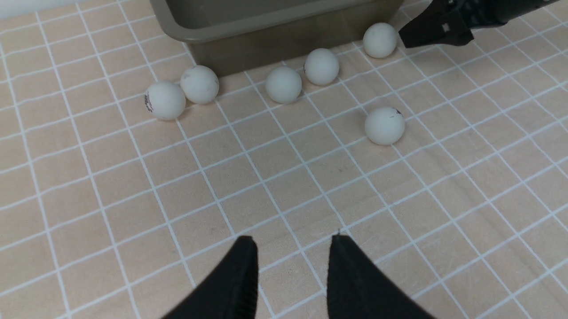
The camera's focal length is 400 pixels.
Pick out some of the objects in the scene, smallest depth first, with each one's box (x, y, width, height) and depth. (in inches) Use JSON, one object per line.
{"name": "dark gray bin", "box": [150, 0, 253, 77], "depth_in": 14.7}
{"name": "white ball", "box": [364, 107, 41, 38], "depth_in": 15.6}
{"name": "white ball", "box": [145, 82, 41, 39], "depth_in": 15.7}
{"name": "white ball", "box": [180, 65, 39, 40], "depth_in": 16.2}
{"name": "white ball", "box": [265, 66, 37, 38], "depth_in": 16.5}
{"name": "white ball", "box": [304, 48, 35, 38], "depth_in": 17.2}

